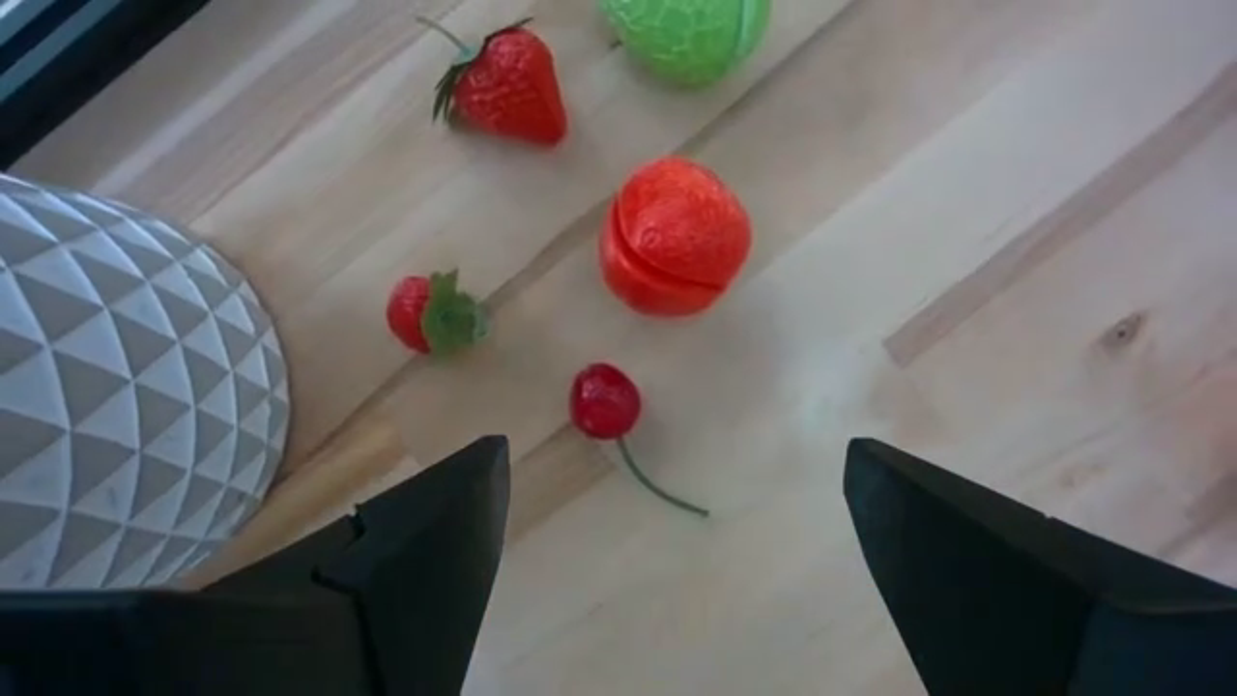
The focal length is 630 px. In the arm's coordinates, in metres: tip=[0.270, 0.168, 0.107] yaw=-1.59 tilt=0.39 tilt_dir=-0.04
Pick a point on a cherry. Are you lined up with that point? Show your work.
Cherry: at (604, 399)
Where the gripper would land: (653, 423)
Gap right in the image ≈ -0.016 m
Gap up in the image ≈ 0.009 m
Image right, in the arm's axes = (cos(yaw), sin(yaw)) = (cos(-1.59), sin(-1.59)) = (-0.019, -1.000)
Image up, in the arm's axes = (-sin(yaw), cos(yaw)) = (1.000, -0.019)
Move = gap right × image right + gap up × image up = -0.016 × (-0.019, -1.000) + 0.009 × (1.000, -0.019) = (0.009, 0.016) m
New position = tip + move = (0.270, 0.168) + (0.009, 0.016) = (0.279, 0.184) m
Distance to move = √(0.009² + 0.016²) = 0.018 m
Lined up (within 0.02 m)? 0.018 < 0.02, so yes
